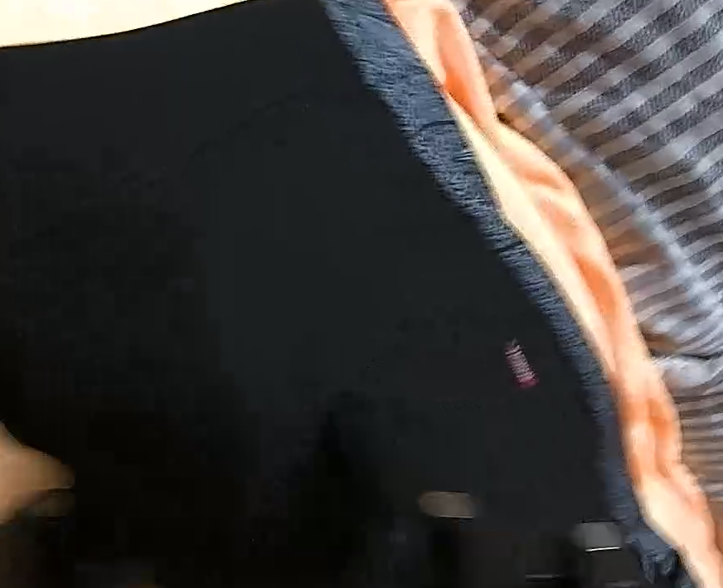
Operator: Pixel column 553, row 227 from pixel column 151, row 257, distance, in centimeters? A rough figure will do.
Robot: 19 centimeters
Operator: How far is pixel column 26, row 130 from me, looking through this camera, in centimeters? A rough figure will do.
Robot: 9 centimeters
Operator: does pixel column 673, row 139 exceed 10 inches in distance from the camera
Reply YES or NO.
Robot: NO
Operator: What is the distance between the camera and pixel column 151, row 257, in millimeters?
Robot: 101 millimeters
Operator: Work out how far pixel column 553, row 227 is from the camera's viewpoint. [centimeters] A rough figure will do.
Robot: 23 centimeters
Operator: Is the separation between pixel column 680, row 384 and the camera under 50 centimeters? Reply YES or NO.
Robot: YES
